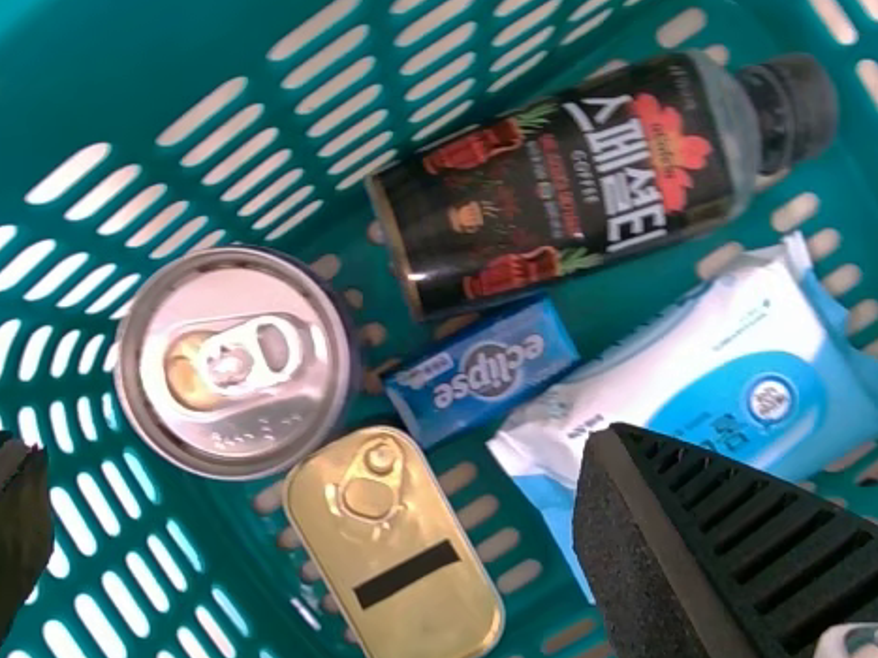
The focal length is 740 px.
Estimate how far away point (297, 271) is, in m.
0.17
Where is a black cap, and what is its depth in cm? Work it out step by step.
Location: (790, 111)
Opposite edges: (780, 57), (804, 158)
Apparent size = sqrt((804 - 780)^2 + (158 - 57)^2) = 104 px
True size: about 3.6 cm
Distance = focal length * true size / apparent size = 740 * 3.6 / 104 = 25.6 cm
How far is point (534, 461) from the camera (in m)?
0.29
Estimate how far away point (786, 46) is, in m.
0.29
